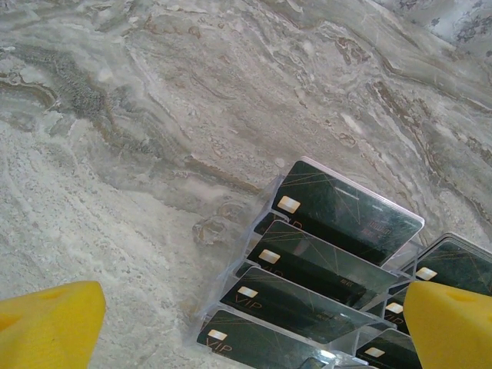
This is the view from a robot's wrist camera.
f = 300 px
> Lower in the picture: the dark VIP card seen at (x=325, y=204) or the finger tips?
the finger tips
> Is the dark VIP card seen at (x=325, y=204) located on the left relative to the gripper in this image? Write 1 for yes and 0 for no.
0
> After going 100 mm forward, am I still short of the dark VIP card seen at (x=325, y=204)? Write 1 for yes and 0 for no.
0
